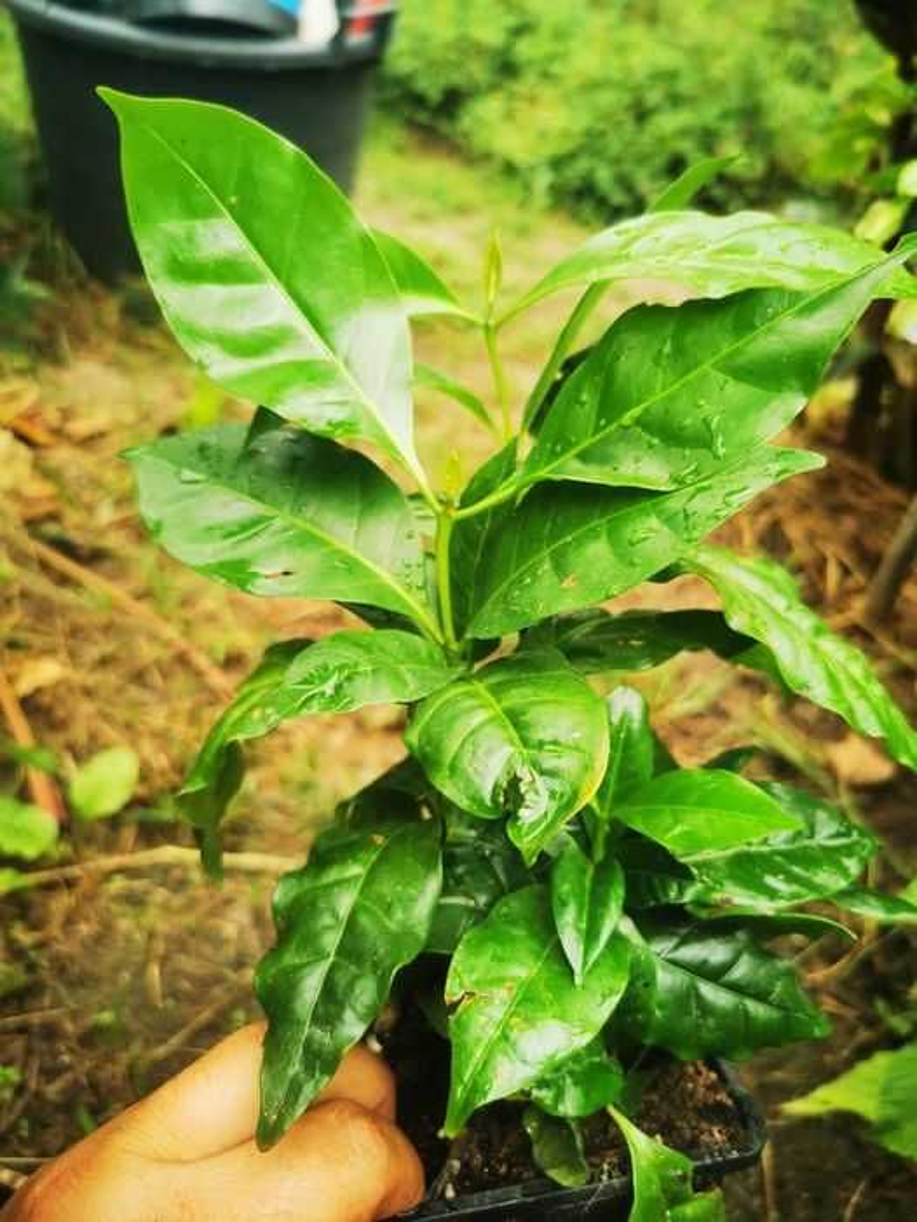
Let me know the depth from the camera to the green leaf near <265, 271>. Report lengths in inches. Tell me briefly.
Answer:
17.0 inches.
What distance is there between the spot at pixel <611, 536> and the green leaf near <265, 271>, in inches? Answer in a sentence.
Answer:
My estimate is 4.1 inches.
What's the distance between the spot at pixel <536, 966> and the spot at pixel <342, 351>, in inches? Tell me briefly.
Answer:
Straight line: 6.3 inches.
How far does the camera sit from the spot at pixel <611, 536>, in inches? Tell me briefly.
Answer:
Estimated at 16.6 inches.
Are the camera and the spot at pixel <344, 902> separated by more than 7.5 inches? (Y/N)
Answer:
Y
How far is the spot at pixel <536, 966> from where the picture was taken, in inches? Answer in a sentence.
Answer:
It's about 17.4 inches away.
